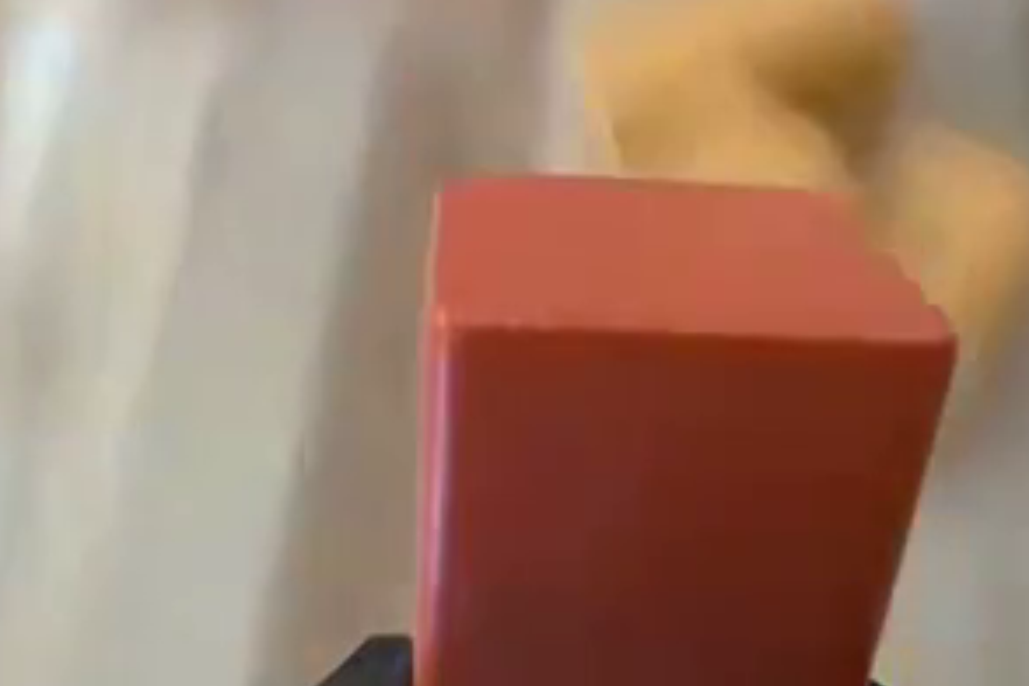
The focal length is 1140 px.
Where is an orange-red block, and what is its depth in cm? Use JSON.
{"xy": [687, 351], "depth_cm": 6.5}
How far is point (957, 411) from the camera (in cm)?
21.1
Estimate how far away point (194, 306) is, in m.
0.263
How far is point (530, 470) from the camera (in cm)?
6.9
